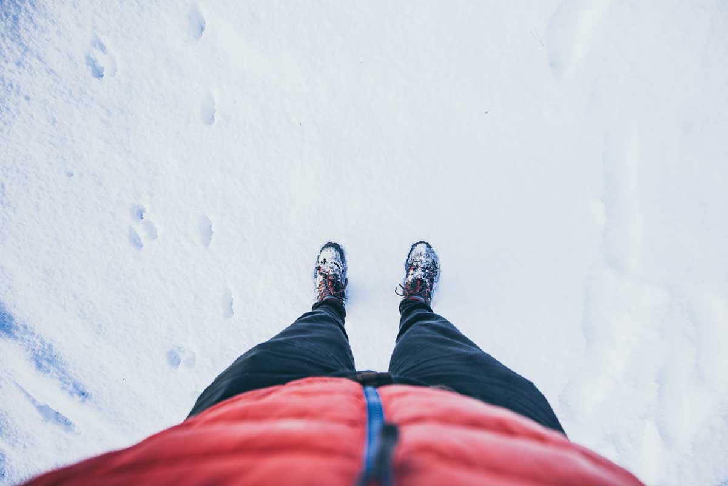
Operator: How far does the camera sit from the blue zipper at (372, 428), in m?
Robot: It's roughly 0.443 metres from the lens.
